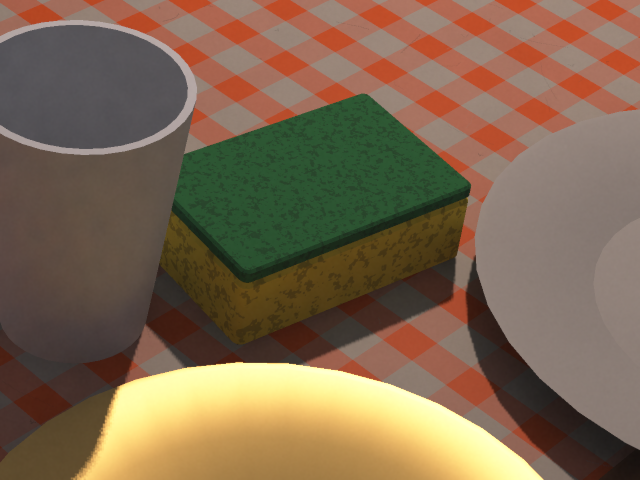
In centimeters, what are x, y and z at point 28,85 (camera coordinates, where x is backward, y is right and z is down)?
(-64.2, -9.9, -5.3)

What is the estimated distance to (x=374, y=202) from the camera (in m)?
0.684

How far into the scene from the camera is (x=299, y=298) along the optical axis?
67.4 centimetres

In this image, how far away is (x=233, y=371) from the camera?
63.6 centimetres

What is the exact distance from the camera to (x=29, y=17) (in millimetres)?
816

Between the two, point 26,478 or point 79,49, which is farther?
point 79,49

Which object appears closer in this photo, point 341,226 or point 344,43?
point 341,226

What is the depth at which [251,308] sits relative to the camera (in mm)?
660

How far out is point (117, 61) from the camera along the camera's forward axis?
2.112 ft

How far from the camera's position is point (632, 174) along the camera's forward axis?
75.9 centimetres

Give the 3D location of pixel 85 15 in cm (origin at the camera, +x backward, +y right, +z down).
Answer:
(-82.2, -10.2, -9.8)

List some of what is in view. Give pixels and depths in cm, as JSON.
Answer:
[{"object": "sponge", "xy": [309, 216], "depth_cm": 67.4}]

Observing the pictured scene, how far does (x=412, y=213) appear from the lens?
2.249 ft

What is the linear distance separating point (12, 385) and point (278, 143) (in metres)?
0.139

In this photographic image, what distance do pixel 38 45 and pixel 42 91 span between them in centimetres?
1.8

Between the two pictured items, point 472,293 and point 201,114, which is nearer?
point 472,293

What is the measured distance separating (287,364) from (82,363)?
0.239ft

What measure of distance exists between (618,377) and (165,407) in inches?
6.39
